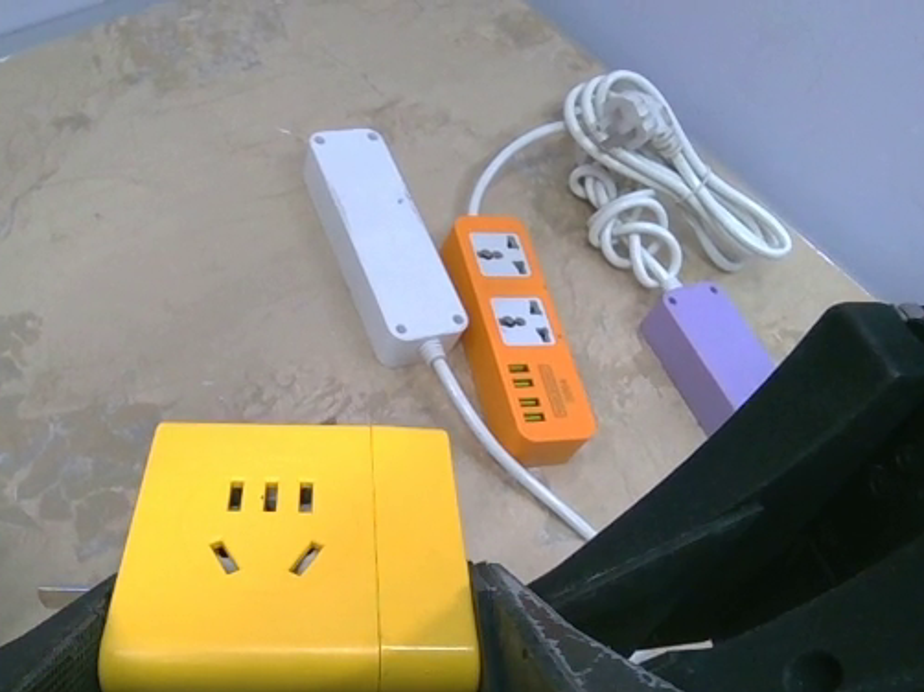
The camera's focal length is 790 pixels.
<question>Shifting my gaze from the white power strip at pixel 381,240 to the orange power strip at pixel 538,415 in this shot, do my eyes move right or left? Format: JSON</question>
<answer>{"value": "right"}</answer>
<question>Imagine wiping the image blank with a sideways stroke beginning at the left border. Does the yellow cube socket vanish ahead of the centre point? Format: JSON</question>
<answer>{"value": "yes"}</answer>
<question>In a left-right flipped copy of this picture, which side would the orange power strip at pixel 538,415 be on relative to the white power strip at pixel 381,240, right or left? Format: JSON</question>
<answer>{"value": "left"}</answer>
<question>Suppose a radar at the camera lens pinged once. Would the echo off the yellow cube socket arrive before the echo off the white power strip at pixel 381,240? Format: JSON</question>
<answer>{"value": "yes"}</answer>
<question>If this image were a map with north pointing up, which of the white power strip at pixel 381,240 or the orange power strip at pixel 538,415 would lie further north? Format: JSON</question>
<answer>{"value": "the white power strip"}</answer>
